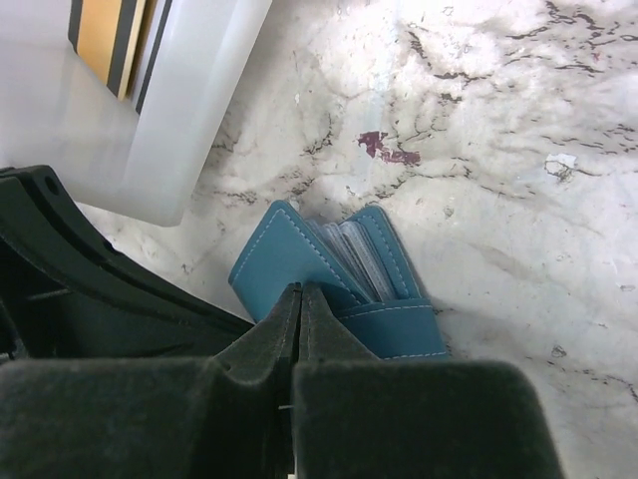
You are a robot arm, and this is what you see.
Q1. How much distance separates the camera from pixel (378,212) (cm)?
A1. 14.4

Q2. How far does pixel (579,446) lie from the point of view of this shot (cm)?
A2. 12.1

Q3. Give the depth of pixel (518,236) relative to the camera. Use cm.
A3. 11.9

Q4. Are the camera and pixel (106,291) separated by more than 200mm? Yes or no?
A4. No

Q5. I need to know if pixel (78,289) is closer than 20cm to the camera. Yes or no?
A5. Yes

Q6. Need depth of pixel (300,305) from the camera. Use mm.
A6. 120

